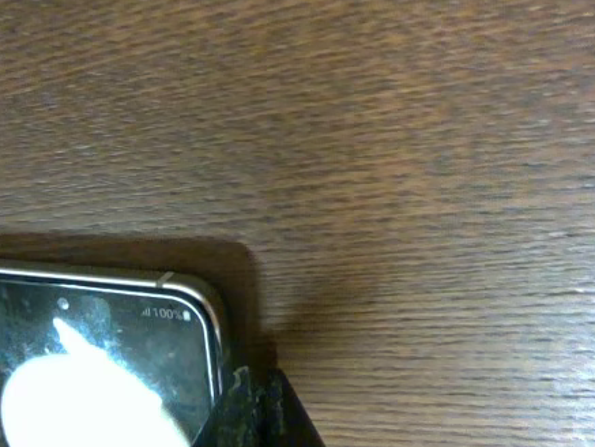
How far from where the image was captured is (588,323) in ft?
0.283

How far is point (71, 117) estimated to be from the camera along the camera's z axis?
0.311ft

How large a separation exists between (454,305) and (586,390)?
30mm

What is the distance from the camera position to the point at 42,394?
10.7 cm

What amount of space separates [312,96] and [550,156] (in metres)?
0.043

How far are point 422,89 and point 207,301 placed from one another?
0.059 m

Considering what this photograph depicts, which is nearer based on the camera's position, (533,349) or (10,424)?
(533,349)

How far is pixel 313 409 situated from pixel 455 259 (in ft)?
0.157

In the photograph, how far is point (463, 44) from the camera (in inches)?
3.04

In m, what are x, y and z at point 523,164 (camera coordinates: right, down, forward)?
(0.040, -0.010, 0.081)

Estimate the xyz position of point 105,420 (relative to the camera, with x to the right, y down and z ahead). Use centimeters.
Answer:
(-4.8, 4.9, 10.6)

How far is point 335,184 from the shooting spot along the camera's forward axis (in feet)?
0.289

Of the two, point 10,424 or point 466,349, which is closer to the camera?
point 466,349

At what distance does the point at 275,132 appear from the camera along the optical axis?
87 mm

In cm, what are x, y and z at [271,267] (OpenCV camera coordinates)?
(-0.6, 1.0, 9.5)

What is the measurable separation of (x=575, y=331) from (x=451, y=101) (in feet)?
0.163

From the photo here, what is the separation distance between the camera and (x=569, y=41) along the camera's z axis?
0.074m

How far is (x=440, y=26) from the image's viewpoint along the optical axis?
0.077 m

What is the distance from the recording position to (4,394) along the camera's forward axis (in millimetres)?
110
